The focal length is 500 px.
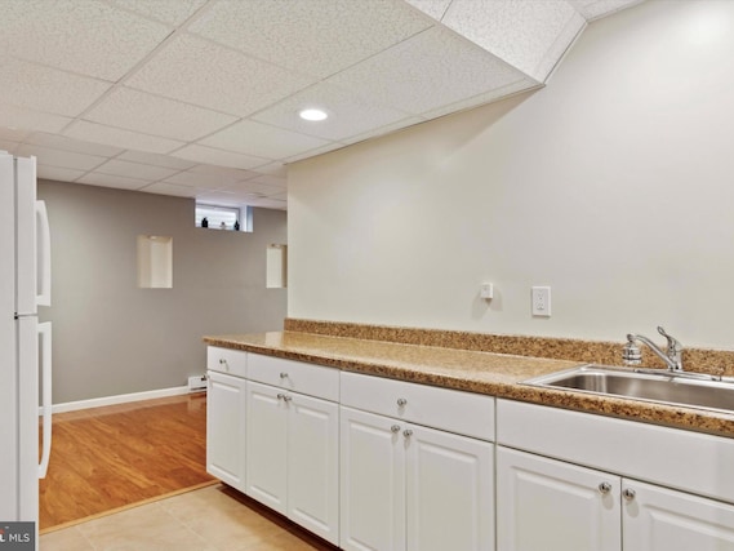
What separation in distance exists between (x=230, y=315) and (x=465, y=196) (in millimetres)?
4135

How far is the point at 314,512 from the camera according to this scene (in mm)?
2246

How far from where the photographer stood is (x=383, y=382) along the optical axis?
1.98 meters

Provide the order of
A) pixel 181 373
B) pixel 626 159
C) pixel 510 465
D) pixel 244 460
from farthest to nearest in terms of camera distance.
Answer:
pixel 181 373 > pixel 244 460 > pixel 626 159 > pixel 510 465

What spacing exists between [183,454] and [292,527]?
1.47 meters

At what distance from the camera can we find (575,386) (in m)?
1.82

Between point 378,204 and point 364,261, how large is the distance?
35 centimetres

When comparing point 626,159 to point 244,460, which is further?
point 244,460

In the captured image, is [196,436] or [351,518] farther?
[196,436]

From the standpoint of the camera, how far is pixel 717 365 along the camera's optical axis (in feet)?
5.62

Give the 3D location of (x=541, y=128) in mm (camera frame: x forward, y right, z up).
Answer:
(2211, 767, 648)

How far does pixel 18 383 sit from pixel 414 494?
1.37m

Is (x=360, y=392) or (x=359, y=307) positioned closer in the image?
(x=360, y=392)

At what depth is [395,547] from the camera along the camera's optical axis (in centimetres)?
190

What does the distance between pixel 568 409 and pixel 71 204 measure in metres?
4.90

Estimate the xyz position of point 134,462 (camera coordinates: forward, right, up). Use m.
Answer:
(3.46, -1.63, -1.31)

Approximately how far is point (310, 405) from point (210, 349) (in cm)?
102

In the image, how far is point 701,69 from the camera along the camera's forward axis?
179 centimetres

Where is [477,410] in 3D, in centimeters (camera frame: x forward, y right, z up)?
(167, 37, -45)

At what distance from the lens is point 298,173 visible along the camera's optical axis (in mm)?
3490

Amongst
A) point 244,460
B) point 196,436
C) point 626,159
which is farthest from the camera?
point 196,436

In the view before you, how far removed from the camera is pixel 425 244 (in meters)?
2.68

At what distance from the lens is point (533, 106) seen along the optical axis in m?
2.23
